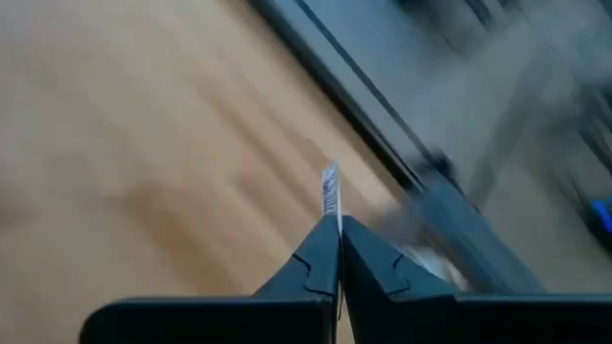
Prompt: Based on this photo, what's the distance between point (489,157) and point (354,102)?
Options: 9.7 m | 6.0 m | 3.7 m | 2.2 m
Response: 2.2 m

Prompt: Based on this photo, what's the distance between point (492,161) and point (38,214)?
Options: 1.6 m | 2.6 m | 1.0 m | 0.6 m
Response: 2.6 m

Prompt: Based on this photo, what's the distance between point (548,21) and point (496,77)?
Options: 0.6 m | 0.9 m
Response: 0.9 m

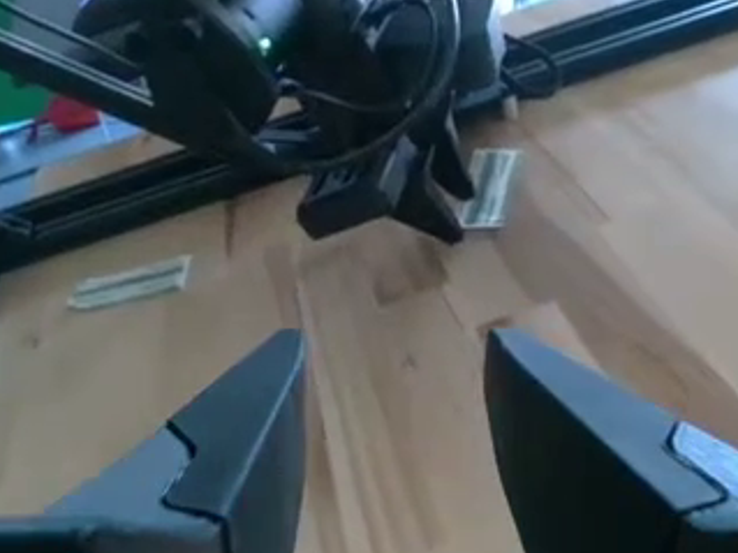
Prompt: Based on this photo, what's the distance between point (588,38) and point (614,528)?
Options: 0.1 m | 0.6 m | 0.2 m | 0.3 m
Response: 0.6 m

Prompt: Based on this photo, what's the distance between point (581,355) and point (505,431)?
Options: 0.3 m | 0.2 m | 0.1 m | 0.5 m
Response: 0.3 m

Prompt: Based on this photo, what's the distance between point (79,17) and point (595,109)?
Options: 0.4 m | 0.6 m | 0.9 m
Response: 0.6 m

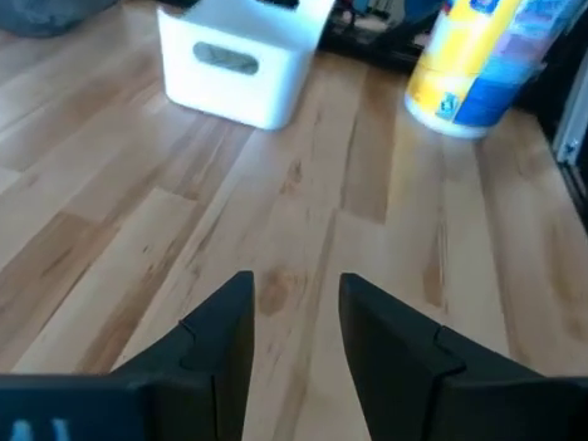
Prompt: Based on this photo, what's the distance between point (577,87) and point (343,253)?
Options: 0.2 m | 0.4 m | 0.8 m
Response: 0.4 m

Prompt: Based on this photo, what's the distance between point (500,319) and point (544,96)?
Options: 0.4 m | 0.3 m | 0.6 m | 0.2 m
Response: 0.4 m

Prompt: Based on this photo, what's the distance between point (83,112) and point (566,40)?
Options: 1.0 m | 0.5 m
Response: 0.5 m

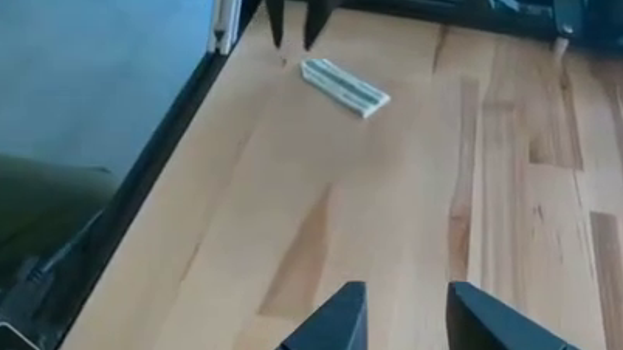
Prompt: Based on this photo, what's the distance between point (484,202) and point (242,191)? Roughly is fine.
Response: 0.2 m

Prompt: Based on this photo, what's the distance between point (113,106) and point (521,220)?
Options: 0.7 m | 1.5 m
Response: 1.5 m

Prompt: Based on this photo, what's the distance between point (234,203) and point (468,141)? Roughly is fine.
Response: 0.2 m

